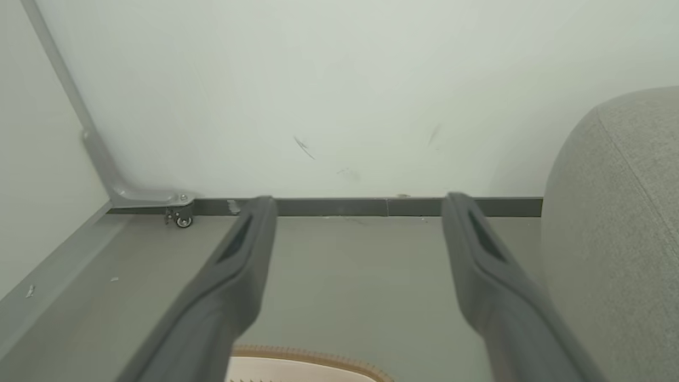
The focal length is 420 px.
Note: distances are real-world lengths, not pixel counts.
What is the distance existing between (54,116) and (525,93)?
0.929 m

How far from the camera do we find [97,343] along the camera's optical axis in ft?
2.448

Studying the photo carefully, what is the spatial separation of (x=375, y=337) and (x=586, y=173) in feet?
1.322

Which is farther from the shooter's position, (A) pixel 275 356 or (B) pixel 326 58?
(B) pixel 326 58

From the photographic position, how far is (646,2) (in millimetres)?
606

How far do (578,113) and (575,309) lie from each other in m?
0.441

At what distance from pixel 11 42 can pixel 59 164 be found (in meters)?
0.243

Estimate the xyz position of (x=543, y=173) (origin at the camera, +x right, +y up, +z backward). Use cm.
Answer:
(38.2, 3.3, -78.6)

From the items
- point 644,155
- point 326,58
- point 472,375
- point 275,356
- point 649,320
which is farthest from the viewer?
point 326,58

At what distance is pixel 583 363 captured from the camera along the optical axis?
6.4 centimetres

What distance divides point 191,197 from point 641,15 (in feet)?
2.981

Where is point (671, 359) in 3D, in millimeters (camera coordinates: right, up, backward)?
(210, -106, -250)

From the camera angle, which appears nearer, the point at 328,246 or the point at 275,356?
the point at 275,356

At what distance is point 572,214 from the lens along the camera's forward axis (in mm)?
451

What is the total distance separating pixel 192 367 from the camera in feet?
0.222

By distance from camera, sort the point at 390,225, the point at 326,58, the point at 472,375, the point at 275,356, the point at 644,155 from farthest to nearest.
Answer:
the point at 390,225, the point at 326,58, the point at 472,375, the point at 275,356, the point at 644,155

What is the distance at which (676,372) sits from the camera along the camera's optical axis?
24.3 centimetres

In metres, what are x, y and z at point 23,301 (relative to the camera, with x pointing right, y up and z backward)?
(-0.610, -0.213, -0.780)

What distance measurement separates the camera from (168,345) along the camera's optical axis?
70 mm

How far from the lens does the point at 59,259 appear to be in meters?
0.868

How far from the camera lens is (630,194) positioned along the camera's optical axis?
355 millimetres

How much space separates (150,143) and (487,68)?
2.324 feet

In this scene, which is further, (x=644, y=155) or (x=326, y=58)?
(x=326, y=58)
